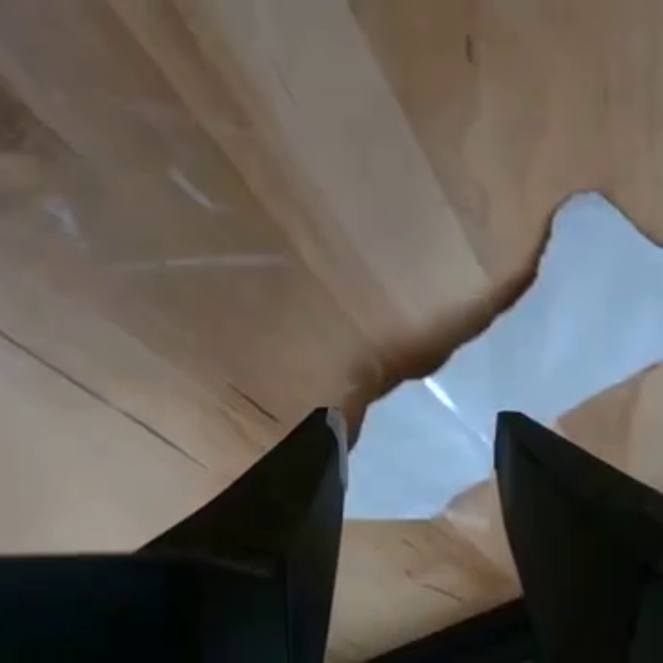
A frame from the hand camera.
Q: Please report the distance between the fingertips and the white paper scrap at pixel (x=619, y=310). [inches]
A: 2.3
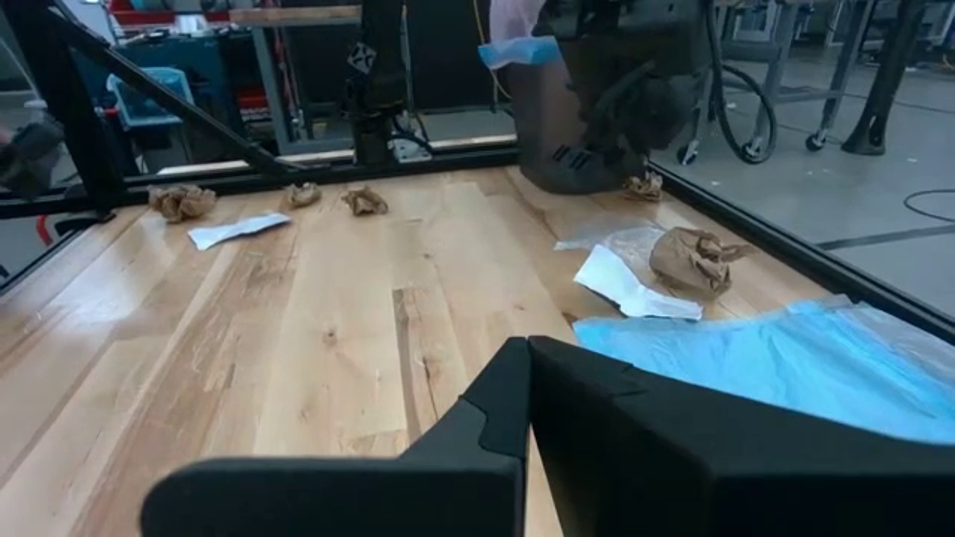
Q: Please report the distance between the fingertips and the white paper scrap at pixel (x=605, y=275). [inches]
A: 12.7
